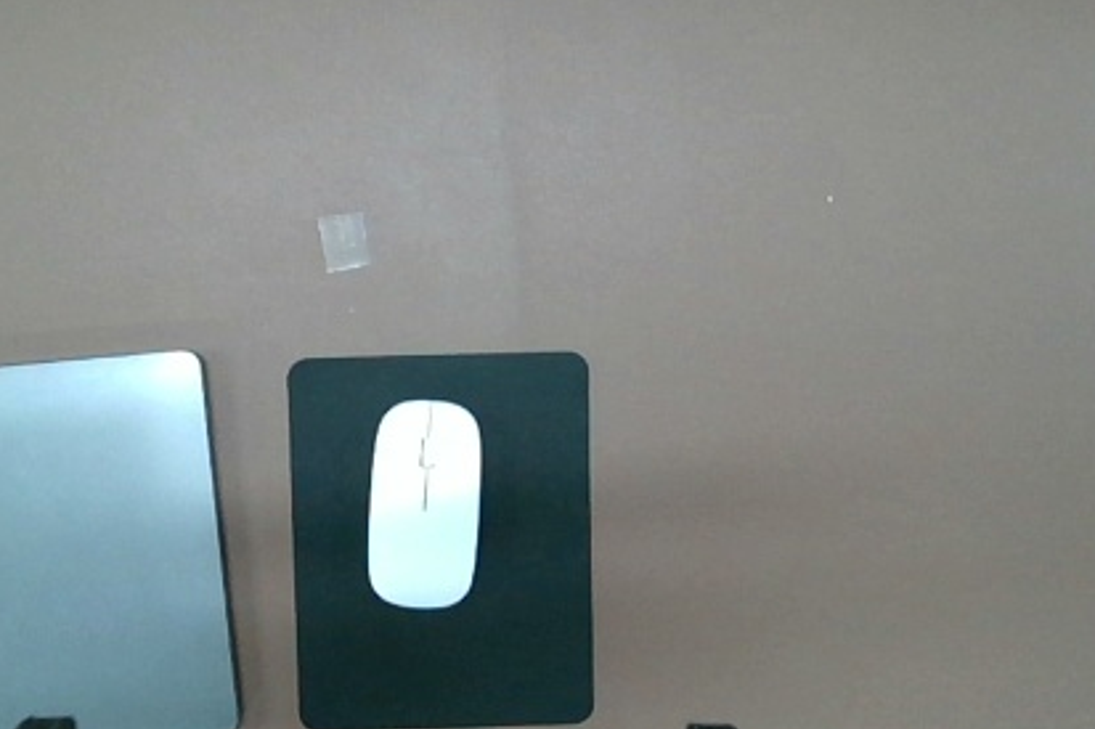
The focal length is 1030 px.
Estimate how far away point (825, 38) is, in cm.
55.3
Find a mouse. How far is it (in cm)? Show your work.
Pixel: (425, 473)
Endpoints: (421, 608), (428, 402)
Apparent span = √((428 − 421)² + (608 − 402)²) = 206 px
True span ≈ 11.0 cm
Distance from the camera = focal length × true span / apparent span = 1030 × 11.0 / 206 = 55.0 cm
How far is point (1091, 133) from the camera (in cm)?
55.9
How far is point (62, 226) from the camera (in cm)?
55.0
